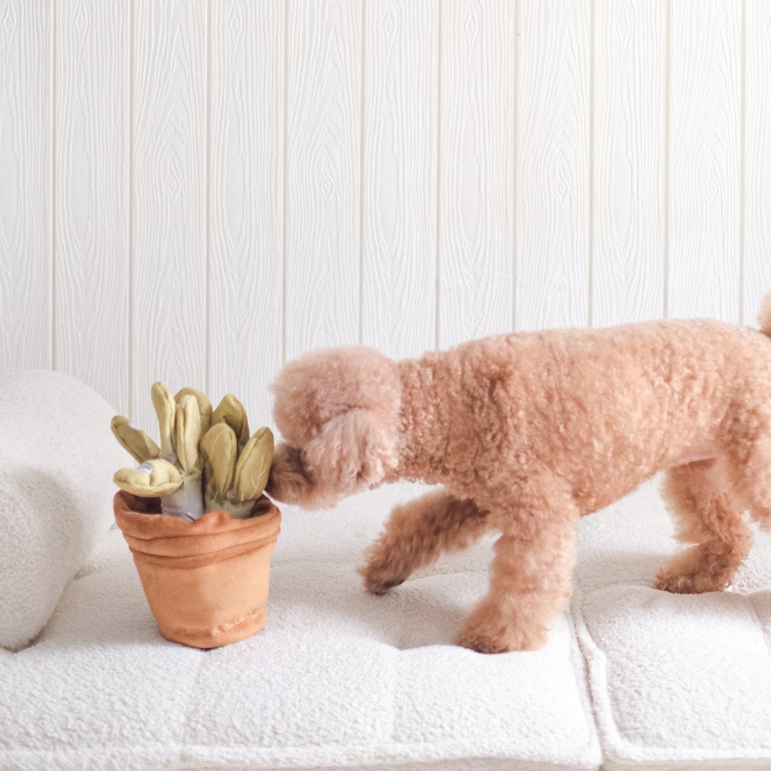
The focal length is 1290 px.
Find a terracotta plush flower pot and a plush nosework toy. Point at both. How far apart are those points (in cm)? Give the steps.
Terracotta plush flower pot: pixel (201, 569), depth ≈ 113.0 cm
Plush nosework toy: pixel (202, 517), depth ≈ 112.8 cm
Offset across the image ≈ 4.5 cm
Depth offset = 113.0 − 112.8 = 0.2 cm
Total distance = √(offset across the image² + depth offset²) = √(4.5² + 0.2²) = 4.5 cm
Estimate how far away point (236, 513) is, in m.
1.183
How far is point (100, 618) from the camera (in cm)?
122.1
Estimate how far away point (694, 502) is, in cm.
135.1
